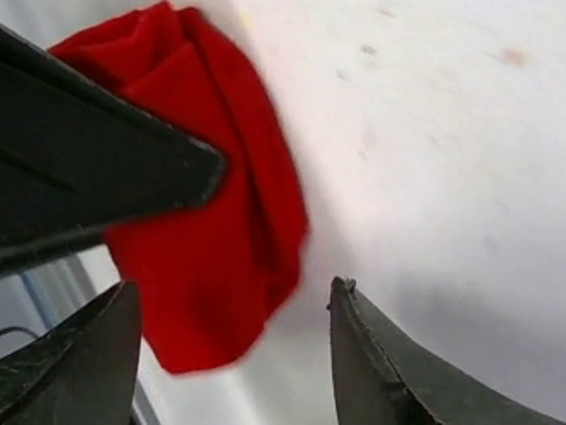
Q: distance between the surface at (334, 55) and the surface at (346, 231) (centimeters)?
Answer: About 4.5 cm apart.
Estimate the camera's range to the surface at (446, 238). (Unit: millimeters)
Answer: The depth is 147 mm.
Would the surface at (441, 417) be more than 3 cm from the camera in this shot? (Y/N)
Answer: Y
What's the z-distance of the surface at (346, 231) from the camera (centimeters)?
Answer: 16.9 cm from the camera.
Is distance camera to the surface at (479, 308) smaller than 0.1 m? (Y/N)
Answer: N
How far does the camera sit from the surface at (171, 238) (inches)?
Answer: The camera is 6.4 in from the surface at (171, 238).
